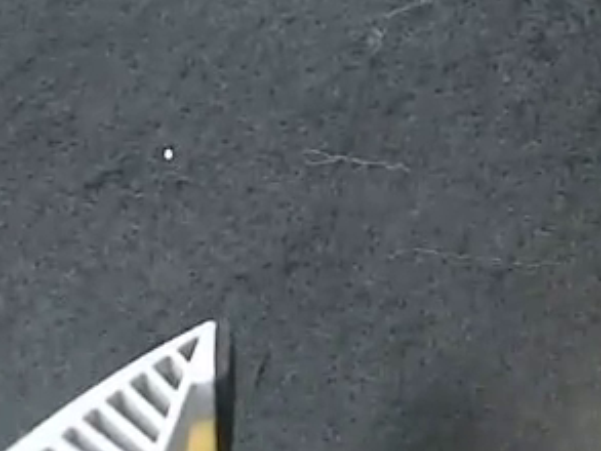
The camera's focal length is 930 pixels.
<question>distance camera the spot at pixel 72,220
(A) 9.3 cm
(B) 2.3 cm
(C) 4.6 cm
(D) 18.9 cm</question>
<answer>D</answer>
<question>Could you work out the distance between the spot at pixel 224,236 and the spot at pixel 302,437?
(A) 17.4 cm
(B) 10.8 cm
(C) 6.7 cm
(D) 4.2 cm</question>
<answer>D</answer>
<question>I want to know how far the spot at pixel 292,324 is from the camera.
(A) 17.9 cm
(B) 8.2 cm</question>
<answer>A</answer>
